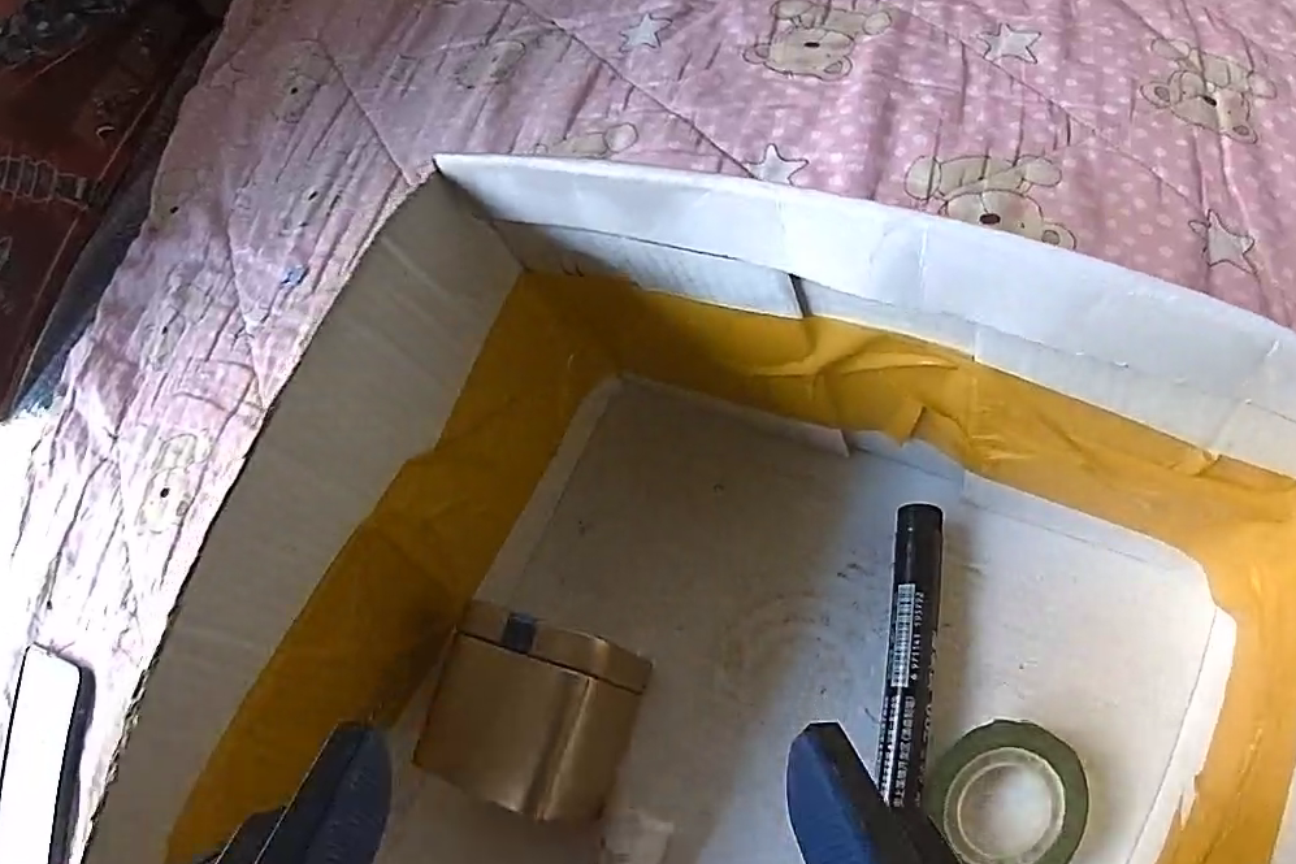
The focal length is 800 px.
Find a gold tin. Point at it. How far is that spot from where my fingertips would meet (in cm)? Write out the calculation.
Where the fingertips would meet: at (593, 749), depth ≈ 12.9 cm
Gold tin: at (537, 728), depth ≈ 20.5 cm
Ahead = object depth − fingertip depth = 20.5 − 12.9 = 7.6 cm
Right of the fingertips ≈ -1.4 cm
Down from the fingertips ≈ 1.6 cm
Total distance = √(ahead² + right² + down²) = √(7.6² + (-1.4)² + 1.6²) = 7.9 cm
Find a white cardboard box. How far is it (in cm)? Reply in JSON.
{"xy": [1044, 273], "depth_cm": 11.3}
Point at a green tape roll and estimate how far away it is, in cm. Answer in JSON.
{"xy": [1011, 799], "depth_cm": 18.4}
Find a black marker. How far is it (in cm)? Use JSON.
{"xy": [914, 656], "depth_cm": 20.0}
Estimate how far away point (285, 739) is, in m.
0.207
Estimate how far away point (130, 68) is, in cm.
55.1
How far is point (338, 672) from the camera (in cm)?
21.7
